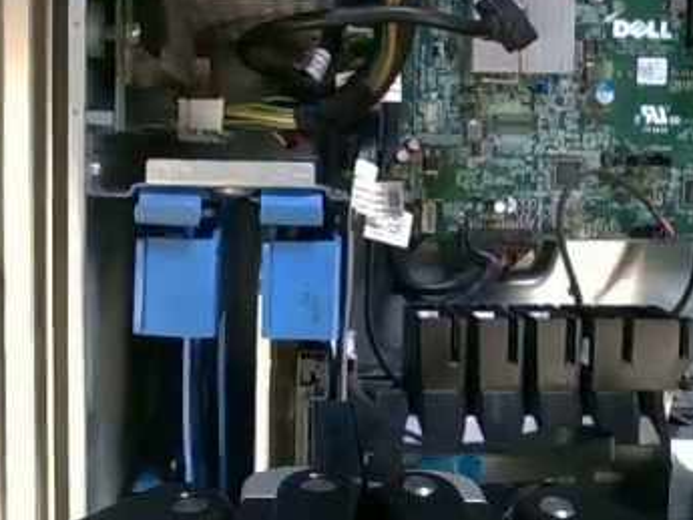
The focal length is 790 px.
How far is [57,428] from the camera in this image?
0.362m

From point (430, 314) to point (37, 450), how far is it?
0.200 m

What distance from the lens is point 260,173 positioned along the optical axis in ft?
0.677

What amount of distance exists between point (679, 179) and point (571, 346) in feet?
0.398

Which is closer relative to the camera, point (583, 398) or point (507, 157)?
point (583, 398)

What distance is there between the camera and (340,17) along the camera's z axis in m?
0.255

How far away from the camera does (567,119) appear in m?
0.354

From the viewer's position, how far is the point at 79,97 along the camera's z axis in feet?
0.608

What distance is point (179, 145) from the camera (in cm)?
25.3

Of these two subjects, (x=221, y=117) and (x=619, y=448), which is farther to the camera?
(x=619, y=448)

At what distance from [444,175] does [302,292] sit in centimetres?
15.8

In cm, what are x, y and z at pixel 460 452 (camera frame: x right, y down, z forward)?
(3.8, 6.5, 27.7)

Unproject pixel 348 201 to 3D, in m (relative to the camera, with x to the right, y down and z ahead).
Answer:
(0.000, -0.016, 0.212)

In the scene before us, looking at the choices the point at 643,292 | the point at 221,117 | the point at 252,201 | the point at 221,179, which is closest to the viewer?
the point at 221,179

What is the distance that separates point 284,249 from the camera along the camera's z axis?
20.9cm

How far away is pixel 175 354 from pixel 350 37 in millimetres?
160

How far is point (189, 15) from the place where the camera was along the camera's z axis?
26.8 cm
